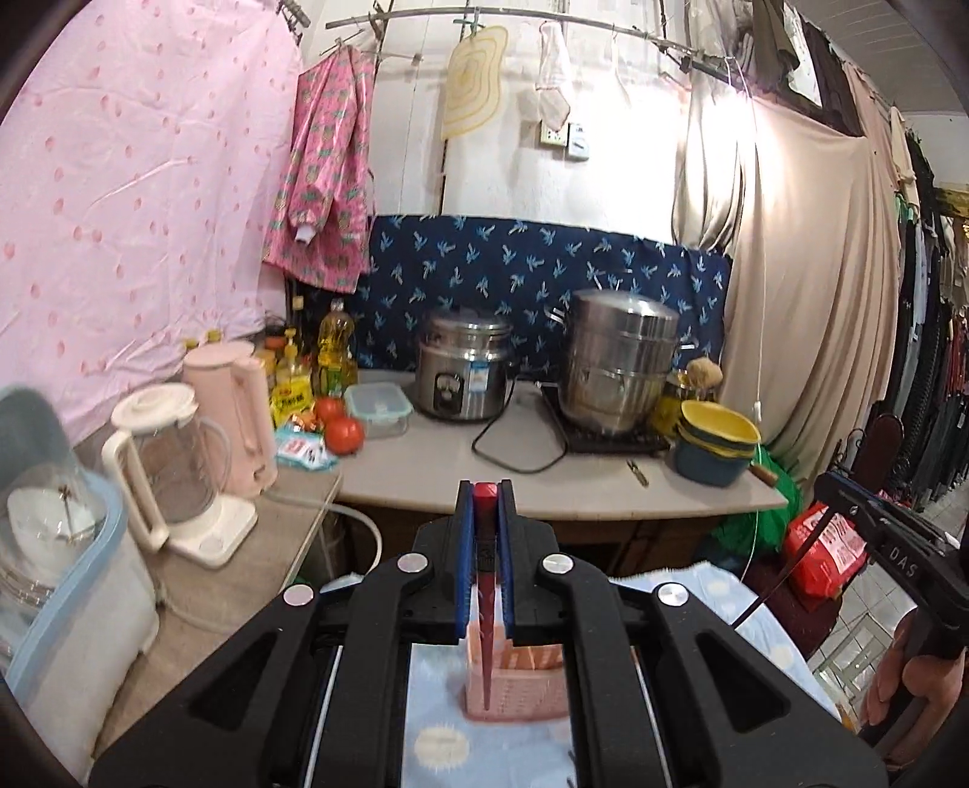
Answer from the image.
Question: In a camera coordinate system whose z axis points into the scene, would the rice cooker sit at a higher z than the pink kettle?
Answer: Yes.

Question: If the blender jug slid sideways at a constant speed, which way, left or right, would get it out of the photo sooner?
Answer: Left.

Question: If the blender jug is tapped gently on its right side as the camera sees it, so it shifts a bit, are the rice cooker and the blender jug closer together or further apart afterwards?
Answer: Further apart.

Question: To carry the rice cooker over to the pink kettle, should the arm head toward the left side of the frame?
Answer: Yes.

